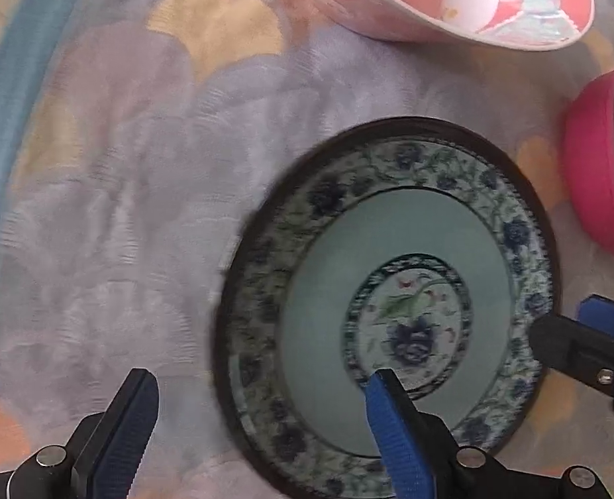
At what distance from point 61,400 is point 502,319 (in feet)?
0.61

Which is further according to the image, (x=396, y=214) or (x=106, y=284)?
(x=396, y=214)

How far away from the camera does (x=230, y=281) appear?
0.445 feet

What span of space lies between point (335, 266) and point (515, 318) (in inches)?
3.70

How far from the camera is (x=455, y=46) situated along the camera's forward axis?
0.17m

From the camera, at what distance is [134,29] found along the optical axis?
5.49 inches

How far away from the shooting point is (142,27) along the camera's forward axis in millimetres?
140

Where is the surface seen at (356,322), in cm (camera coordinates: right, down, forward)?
(1.8, 2.6, 14.8)

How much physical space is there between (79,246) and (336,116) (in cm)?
10.4

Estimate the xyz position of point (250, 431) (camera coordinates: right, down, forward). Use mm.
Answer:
(-18, 63, 132)

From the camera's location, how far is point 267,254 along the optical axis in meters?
0.14

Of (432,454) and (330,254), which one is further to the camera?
(330,254)

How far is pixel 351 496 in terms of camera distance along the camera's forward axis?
0.14 m

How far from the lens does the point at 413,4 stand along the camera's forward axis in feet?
0.52

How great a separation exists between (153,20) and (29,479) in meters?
0.16

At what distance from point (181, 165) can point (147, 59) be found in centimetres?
4.9

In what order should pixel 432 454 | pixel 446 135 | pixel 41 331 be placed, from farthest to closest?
pixel 446 135, pixel 41 331, pixel 432 454

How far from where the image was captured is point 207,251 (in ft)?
0.44

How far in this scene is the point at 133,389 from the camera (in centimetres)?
8.6

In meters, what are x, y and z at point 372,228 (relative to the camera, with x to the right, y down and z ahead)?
(0.024, -0.008, 0.150)

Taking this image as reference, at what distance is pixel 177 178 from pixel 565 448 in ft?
0.92

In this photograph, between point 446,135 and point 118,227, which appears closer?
point 118,227

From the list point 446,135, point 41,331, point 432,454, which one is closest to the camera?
point 432,454
